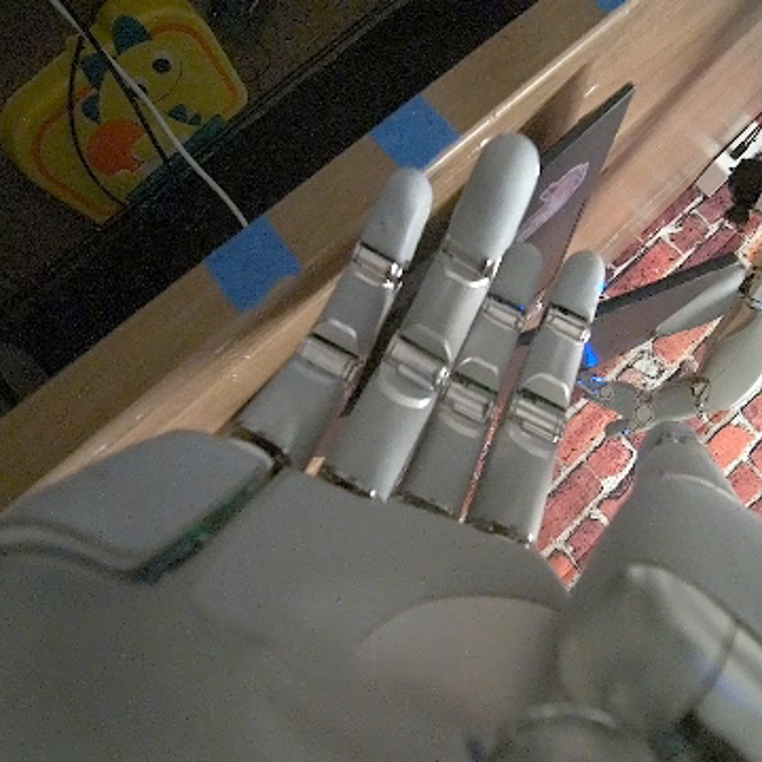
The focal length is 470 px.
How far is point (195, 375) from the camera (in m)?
0.139
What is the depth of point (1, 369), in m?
0.771
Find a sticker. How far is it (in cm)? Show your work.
Location: (255, 261)
Edge pixels: (220, 289), (283, 242)
Span in pixels = sqrt((283 - 220)**2 + (289 - 242)**2) = 79 px
Physical span ~ 2.3 cm
Depth = focal length * physical span / span in pixels = 470 * 2.3 / 79 = 13.7 cm
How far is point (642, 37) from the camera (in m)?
0.201
